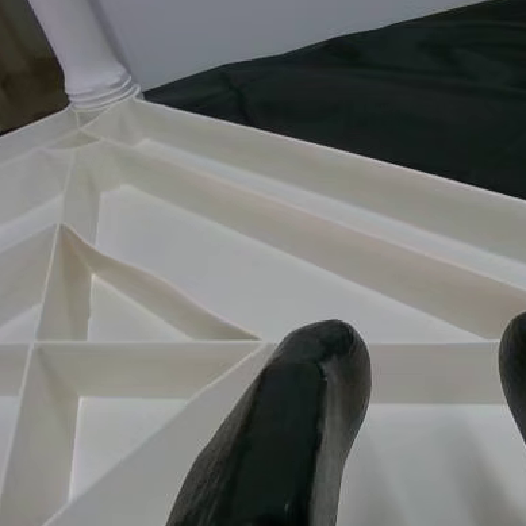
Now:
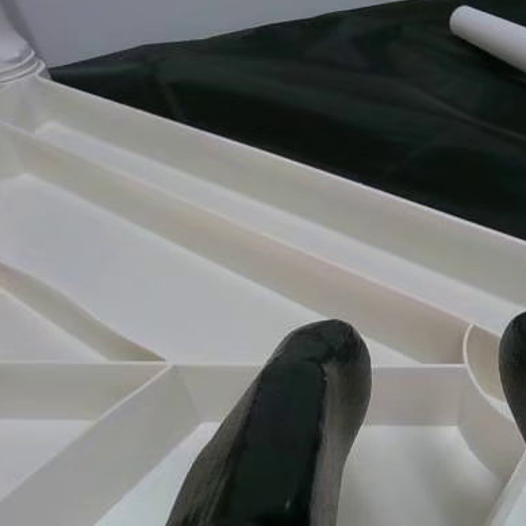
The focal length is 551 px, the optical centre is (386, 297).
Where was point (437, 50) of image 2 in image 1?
[506, 47]
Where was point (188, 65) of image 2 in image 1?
[266, 79]
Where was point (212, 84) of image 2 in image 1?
[289, 95]
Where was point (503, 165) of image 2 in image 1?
out of view
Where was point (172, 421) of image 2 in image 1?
hidden
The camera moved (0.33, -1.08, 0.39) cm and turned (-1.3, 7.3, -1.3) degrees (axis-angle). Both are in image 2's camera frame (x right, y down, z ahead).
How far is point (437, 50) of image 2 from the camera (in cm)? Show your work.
Same point in image 1: (506, 47)
Lens distortion: small
Corrected for the turn = (506, 47) rotated by (1.3, -7.3, 1.3) degrees = (441, 39)
Parallax in y = 39 − 50 = -11 px
Pixels from centre = 39 − 297 = -258 px
Depth = (focal length × move down − pixels from centre × move ahead) / parallax = (551 × (-1.08) − (-258) × 0.39) / (-11) = (-595.08 − (-100.62)) / (-11) = -494.46 / (-11) = 45.0 cm
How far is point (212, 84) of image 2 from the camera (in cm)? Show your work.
Same point in image 1: (289, 95)
Lens distortion: small
Corrected for the turn = (289, 95) rotated by (1.3, -7.3, 1.3) degrees = (218, 71)
Parallax in y = 71 − 84 = -13 px
Pixels from centre = 71 − 297 = -226 px
Depth = (focal length × move down − pixels from centre × move ahead) / parallax = (551 × (-1.08) − (-226) × 0.39) / (-13) = (-595.08 − (-88.14)) / (-13) = -506.94 / (-13) = 39.0 cm
